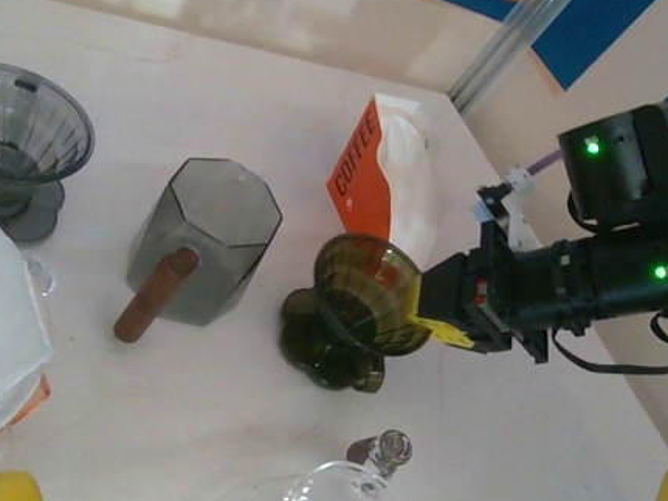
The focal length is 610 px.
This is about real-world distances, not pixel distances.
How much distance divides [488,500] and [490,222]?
0.804 feet

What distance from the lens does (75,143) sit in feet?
1.38

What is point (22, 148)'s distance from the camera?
43.7 centimetres

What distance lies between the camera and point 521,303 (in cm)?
40.5

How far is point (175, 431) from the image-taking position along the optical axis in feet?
1.32

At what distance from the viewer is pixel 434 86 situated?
38.23 inches

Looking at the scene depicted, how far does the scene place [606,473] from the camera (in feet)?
1.97

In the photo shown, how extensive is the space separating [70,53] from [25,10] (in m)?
0.06

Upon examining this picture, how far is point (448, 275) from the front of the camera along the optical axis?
1.442ft

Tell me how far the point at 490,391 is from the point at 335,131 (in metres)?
0.35

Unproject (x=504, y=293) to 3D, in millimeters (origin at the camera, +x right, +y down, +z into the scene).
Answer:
(114, 29, 405)

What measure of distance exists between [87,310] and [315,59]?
52.7 cm

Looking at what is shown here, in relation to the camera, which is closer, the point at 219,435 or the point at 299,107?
the point at 219,435

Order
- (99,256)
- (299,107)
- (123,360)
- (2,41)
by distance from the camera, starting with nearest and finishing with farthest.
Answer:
(123,360), (99,256), (2,41), (299,107)

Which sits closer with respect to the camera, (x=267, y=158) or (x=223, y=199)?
(x=223, y=199)

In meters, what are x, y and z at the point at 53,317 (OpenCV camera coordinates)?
(-0.189, 0.045, 0.410)

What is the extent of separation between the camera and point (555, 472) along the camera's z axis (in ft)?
1.85

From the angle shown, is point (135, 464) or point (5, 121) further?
point (5, 121)

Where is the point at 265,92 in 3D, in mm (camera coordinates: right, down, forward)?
(-78, -182, 709)

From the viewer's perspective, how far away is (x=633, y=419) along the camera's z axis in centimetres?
68.4

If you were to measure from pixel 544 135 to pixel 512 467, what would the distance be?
52.7 cm

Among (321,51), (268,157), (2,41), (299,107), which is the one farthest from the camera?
(321,51)

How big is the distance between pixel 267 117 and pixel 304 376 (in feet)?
1.05
